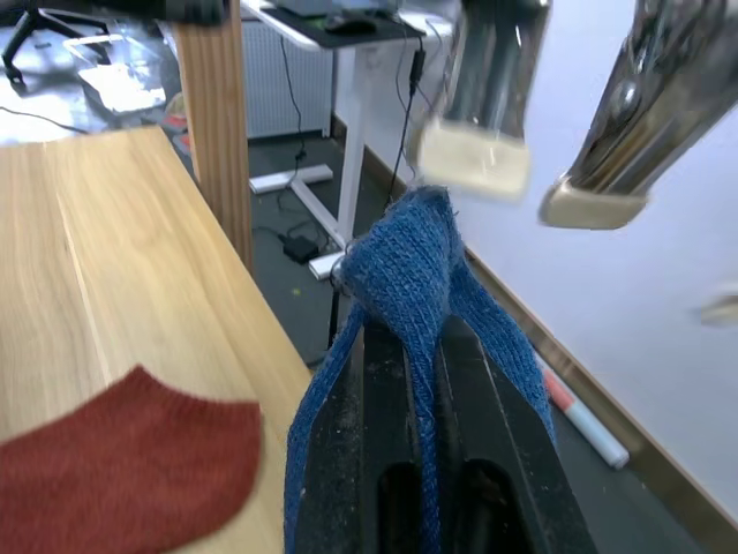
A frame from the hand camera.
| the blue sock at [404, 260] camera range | 8.3 cm |
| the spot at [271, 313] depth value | 30.0 cm |
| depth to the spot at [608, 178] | 10.1 cm |
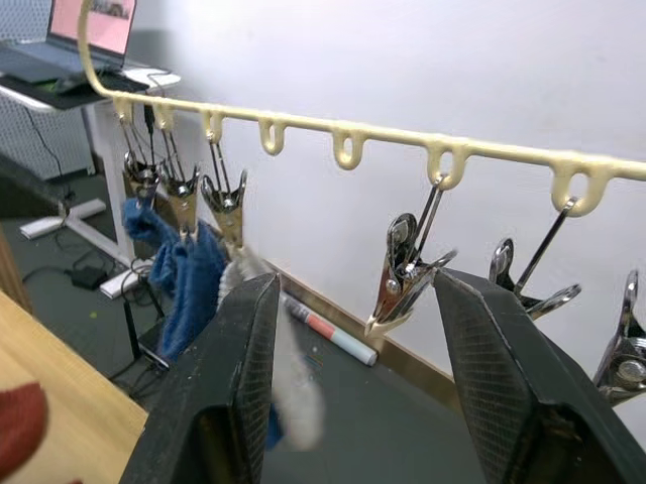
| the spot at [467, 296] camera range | 8.4 cm |
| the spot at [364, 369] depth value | 112.1 cm |
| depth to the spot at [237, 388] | 6.2 cm |
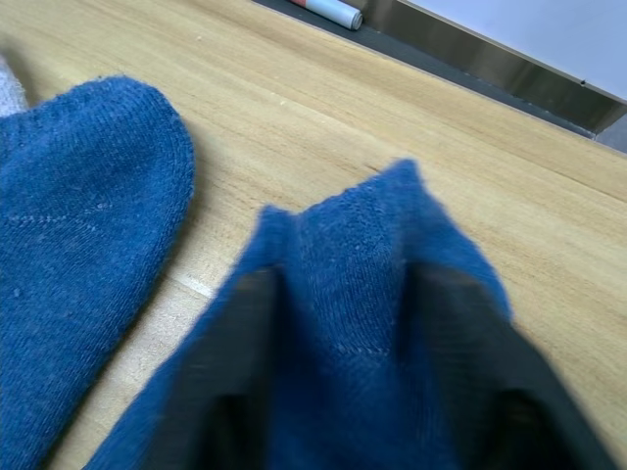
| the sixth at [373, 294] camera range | 8.7 cm |
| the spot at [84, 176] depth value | 10.9 cm |
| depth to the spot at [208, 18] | 15.8 cm |
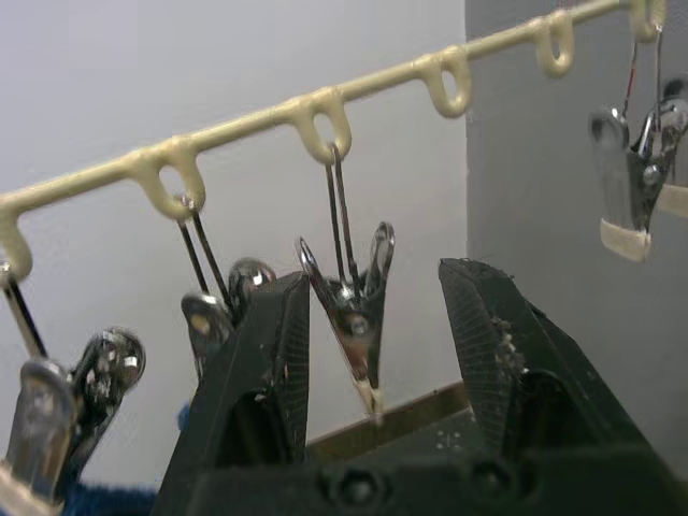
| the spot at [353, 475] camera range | 5.6 cm |
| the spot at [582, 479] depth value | 5.2 cm |
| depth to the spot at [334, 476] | 5.6 cm |
